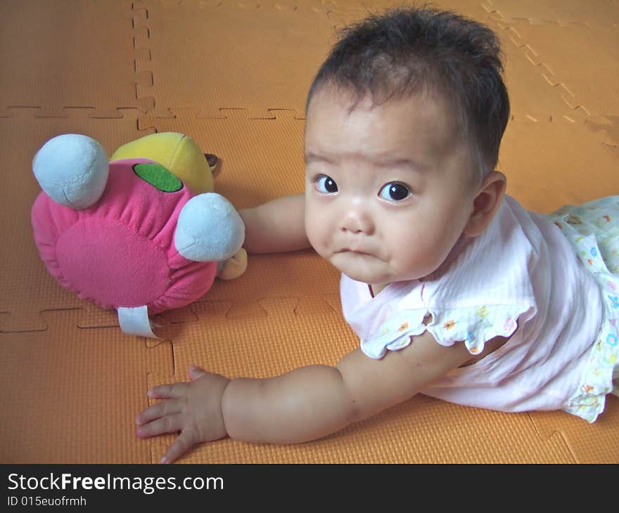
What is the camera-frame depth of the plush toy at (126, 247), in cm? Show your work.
Edges: (32, 232), (245, 232)
Actual span across the view ≈ 28.1 cm
Span in pixels = 245 − 32 = 213 px
Focal length ≈ 640 px
Distance from the camera = focal length × actual span / span in pixels = 640 × 28.1 / 213 = 84.4 cm
